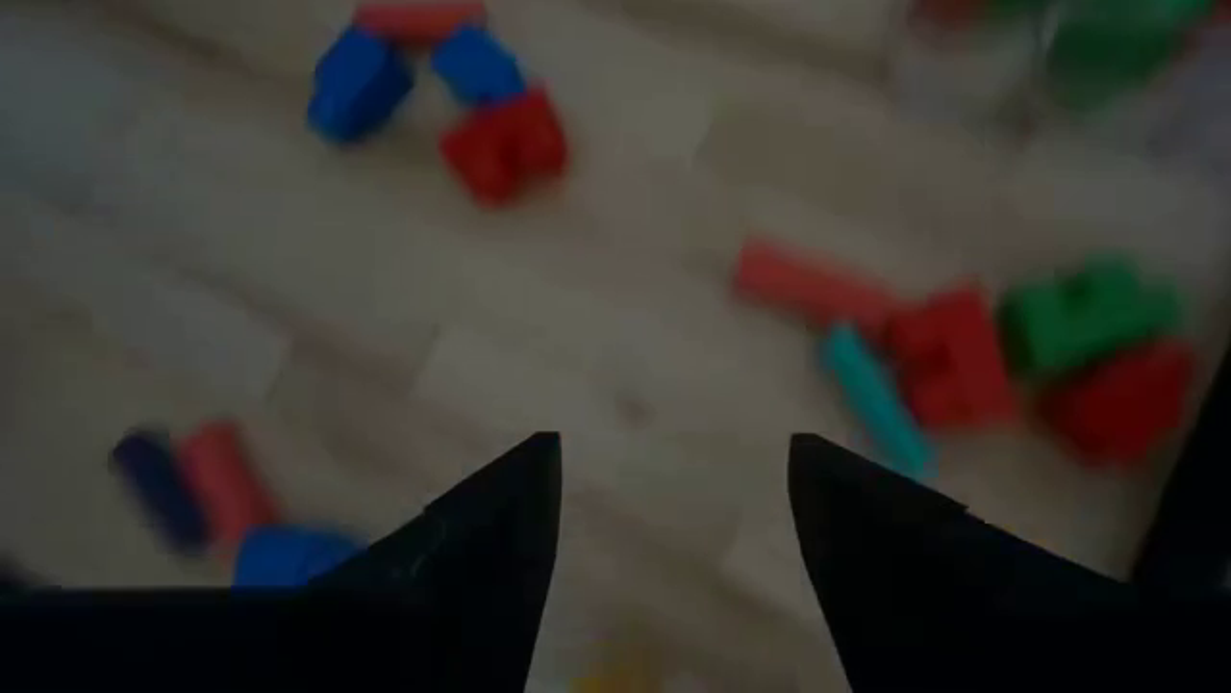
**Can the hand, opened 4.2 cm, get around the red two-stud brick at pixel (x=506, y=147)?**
No.

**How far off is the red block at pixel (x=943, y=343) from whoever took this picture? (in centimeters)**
28.2 cm.

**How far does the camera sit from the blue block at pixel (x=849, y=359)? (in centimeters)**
29.2 cm.

